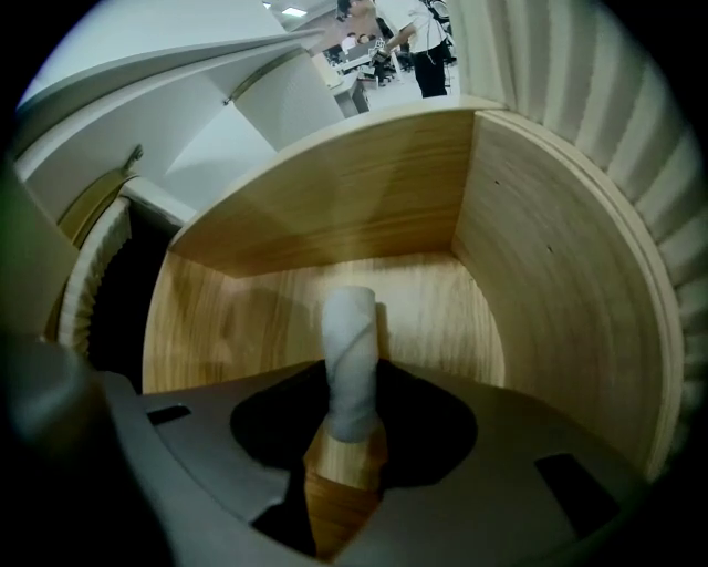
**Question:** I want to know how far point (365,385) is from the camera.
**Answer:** about 9.0 centimeters

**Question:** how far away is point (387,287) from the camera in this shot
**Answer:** about 12.7 centimeters

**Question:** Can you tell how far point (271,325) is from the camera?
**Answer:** about 15.6 centimeters

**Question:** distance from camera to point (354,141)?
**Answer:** about 5.0 centimeters

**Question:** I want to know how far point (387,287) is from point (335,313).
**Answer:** about 5.1 centimeters

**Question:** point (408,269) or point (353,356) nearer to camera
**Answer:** point (353,356)

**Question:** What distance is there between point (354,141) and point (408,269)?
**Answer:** about 9.6 centimeters

